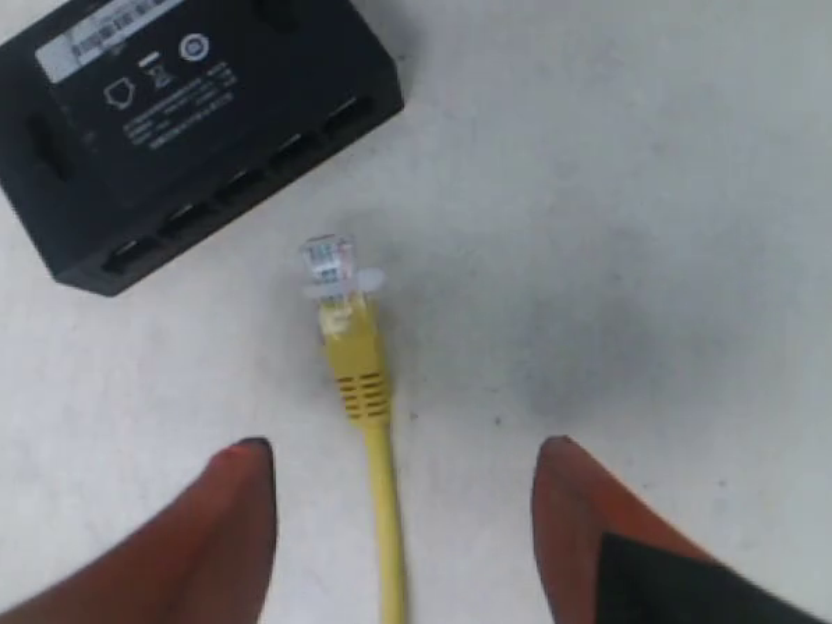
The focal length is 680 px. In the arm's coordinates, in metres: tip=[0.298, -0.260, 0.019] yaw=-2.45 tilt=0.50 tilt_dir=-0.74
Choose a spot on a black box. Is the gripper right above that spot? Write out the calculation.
Black box: at (133, 124)
Where the gripper would land: (416, 468)
Gap right in the image: about -0.057 m
Gap up in the image: about 0.071 m
Image right, in the arm's axes = (cos(yaw), sin(yaw)) = (cos(-2.45), sin(-2.45)) = (-0.770, -0.638)
Image up, in the arm's axes = (-sin(yaw), cos(yaw)) = (0.638, -0.770)
Move = gap right * image right + gap up * image up = -0.057 * (-0.770, -0.638) + 0.071 * (0.638, -0.770) = (0.089, -0.018) m
Target = tip + move = (0.298, -0.260) + (0.089, -0.018) = (0.387, -0.278) m
Length of the move = sqrt(0.089^2 + (-0.018)^2) = 0.091 m
Lined up (within 0.02 m)? 0.091 >= 0.02, so no
